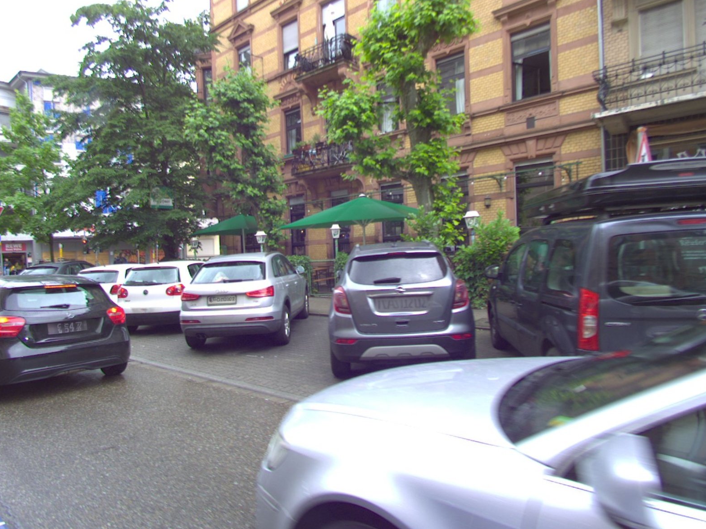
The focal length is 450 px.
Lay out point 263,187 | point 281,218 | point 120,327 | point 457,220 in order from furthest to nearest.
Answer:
point 281,218 > point 263,187 > point 457,220 > point 120,327

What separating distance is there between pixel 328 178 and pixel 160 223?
679cm

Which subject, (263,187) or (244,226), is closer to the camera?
(263,187)

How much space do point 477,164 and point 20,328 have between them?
12.7m

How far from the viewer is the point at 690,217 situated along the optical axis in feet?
11.7

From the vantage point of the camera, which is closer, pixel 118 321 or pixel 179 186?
pixel 118 321

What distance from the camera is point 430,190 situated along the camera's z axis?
12.0 m

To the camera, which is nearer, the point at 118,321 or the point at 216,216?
the point at 118,321

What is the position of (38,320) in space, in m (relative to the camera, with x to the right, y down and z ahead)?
(-3.58, 0.62, 4.84)

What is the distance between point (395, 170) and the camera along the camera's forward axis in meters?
11.9

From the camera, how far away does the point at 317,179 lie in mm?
17535

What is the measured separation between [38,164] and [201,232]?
849 cm

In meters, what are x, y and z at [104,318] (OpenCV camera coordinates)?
(-3.06, 0.64, 5.32)

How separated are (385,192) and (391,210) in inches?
147

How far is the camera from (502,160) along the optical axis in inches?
543

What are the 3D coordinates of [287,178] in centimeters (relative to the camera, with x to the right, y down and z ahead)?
(-280, -359, 1910)

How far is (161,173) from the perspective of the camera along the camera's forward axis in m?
18.5

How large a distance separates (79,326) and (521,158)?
12198mm

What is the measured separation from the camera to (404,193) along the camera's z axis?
618 inches

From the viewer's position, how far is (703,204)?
3.91 meters

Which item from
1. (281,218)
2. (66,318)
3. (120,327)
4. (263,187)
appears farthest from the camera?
(281,218)

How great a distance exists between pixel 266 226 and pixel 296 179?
2796 millimetres

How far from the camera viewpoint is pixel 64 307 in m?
5.13
